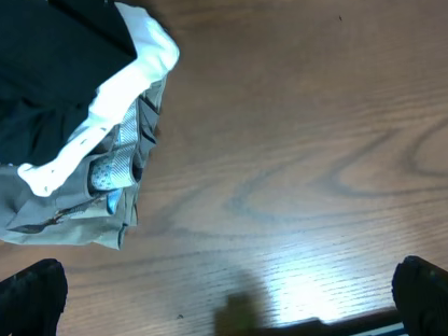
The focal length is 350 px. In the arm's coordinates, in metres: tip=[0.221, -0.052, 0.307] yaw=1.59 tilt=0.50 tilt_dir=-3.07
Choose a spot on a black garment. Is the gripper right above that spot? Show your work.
Black garment: pixel (2, 58)
Where the gripper would land: (236, 193)
Offset right in the picture ≈ -0.172 m
Offset up in the picture ≈ 0.109 m
Picture right, in the arm's axes = (cos(yaw), sin(yaw)) = (cos(1.59), sin(1.59)) = (-0.019, 1.000)
Picture up, in the arm's axes = (-sin(yaw), cos(yaw)) = (-1.000, -0.019)
Move = offset right × picture right + offset up × picture up = -0.172 × (-0.019, 1.000) + 0.109 × (-1.000, -0.019) = (-0.106, -0.174) m
New position = tip + move = (0.221, -0.052) + (-0.106, -0.174) = (0.115, -0.226) m
Length of the move = √((-0.106)² + (-0.174)²) = 0.204 m
Lined up (within 0.02 m)? 0.204 ≥ 0.02, so no
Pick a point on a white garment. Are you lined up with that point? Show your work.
White garment: pixel (119, 91)
Where the gripper would land: (236, 193)
Offset right in the picture ≈ -0.118 m
Offset up in the picture ≈ 0.106 m
Picture right, in the arm's axes = (cos(yaw), sin(yaw)) = (cos(1.59), sin(1.59)) = (-0.019, 1.000)
Picture up, in the arm's axes = (-sin(yaw), cos(yaw)) = (-1.000, -0.019)
Move = offset right × picture right + offset up × picture up = -0.118 × (-0.019, 1.000) + 0.106 × (-1.000, -0.019) = (-0.104, -0.120) m
New position = tip + move = (0.221, -0.052) + (-0.104, -0.120) = (0.117, -0.172) m
Length of the move = √((-0.104)² + (-0.120)²) = 0.159 m
Lined up (within 0.02 m)? 0.159 ≥ 0.02, so no
